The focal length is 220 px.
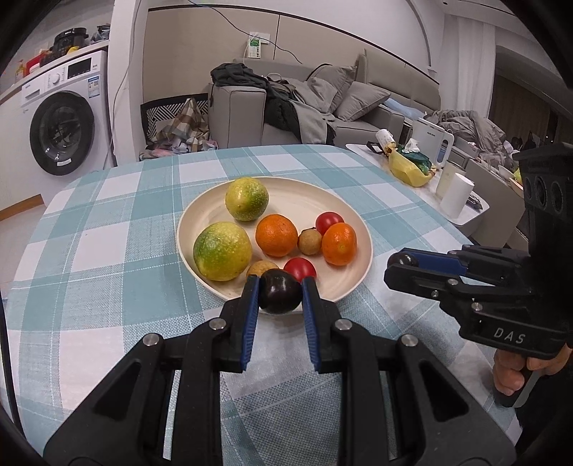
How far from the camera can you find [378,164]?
2.415ft

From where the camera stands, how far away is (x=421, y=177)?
599 mm

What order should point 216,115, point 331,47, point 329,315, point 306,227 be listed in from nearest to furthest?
point 329,315
point 306,227
point 216,115
point 331,47

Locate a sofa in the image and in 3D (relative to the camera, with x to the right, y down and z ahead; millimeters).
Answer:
[360,132], at (526, -598, 1278)

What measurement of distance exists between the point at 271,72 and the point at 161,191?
5.065ft

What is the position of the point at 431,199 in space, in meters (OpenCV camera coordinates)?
(0.481, -0.081, 0.578)

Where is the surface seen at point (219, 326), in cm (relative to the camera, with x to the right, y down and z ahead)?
(-2.4, 4.0, 7.8)

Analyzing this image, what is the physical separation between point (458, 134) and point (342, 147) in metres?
1.40

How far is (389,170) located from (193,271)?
758 millimetres

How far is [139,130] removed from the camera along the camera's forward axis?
1121 millimetres

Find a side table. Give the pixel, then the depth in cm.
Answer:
[431,195], 60.6 cm

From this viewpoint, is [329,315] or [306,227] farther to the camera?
[306,227]

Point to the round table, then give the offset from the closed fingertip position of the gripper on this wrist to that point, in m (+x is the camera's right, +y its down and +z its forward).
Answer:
[107, 251], offset (-0.190, -0.005, 0.058)

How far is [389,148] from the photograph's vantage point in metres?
0.73

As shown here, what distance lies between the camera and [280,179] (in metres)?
0.29

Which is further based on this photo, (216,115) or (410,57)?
(410,57)

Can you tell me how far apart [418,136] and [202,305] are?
0.95 meters

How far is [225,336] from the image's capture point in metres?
0.08

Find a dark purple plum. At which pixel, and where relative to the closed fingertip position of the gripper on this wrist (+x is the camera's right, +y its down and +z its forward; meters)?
(280, 291), offset (0.001, -0.001, -0.021)

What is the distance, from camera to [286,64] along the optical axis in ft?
4.53

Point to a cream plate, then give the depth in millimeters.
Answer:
(344,204), 263 millimeters

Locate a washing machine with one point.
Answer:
(64, 133)

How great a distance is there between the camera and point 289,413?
0.11m
